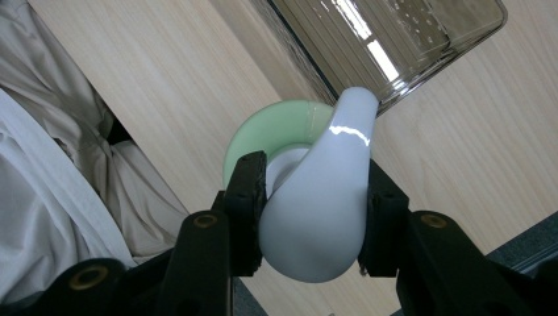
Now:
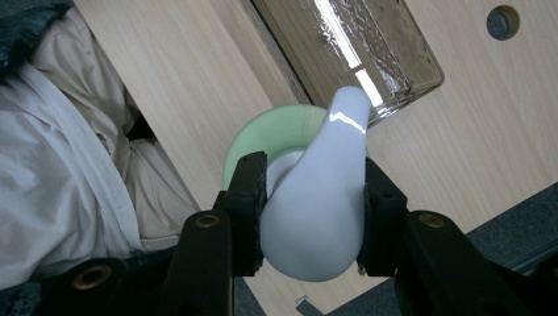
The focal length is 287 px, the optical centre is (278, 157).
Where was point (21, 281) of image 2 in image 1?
out of view
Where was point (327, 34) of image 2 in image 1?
out of view
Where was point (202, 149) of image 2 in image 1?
[187, 145]
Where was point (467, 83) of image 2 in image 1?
[530, 26]
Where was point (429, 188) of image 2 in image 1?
[481, 171]
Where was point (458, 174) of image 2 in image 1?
[519, 149]
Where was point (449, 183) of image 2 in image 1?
[507, 162]
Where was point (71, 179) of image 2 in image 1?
[36, 195]
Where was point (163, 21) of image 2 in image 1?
out of view
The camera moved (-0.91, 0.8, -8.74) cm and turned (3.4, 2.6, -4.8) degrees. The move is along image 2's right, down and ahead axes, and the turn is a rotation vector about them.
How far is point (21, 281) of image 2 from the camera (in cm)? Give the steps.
Match in image 1: out of view, so can't triangulate
Depth ≈ 37.1 cm
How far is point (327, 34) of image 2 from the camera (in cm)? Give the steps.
Match in image 1: out of view, so can't triangulate
Depth ≈ 40.3 cm
